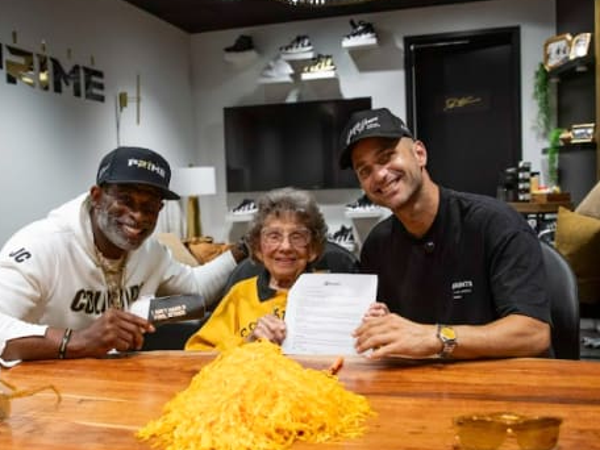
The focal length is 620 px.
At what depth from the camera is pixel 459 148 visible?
7.02 meters

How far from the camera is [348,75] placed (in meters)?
7.04

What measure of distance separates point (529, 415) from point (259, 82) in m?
6.54

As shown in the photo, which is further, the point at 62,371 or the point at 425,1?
the point at 425,1

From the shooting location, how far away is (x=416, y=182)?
180 centimetres

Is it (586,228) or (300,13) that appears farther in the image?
(300,13)

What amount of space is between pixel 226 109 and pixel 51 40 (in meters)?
2.77

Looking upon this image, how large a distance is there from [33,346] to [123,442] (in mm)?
661

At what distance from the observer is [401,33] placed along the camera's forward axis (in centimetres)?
685

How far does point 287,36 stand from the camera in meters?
7.13

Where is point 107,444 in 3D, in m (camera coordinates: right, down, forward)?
(-0.32, 0.36, 1.00)

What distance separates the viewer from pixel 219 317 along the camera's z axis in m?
2.10

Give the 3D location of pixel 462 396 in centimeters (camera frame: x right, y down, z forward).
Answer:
(31, 33, 120)

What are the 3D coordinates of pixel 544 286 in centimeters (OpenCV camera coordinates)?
(65, 16, 170)

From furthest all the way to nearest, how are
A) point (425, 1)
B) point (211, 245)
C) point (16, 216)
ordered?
point (425, 1) > point (211, 245) > point (16, 216)

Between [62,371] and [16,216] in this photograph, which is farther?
[16,216]

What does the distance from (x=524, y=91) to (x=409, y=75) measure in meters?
1.18

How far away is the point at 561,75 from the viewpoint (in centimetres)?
620

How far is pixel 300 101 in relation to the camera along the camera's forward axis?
23.3 feet

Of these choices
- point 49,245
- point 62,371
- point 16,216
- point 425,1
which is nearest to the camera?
point 62,371

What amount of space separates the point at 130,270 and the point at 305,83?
5.43 m

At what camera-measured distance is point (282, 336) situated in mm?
1622

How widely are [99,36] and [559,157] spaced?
4.60 meters
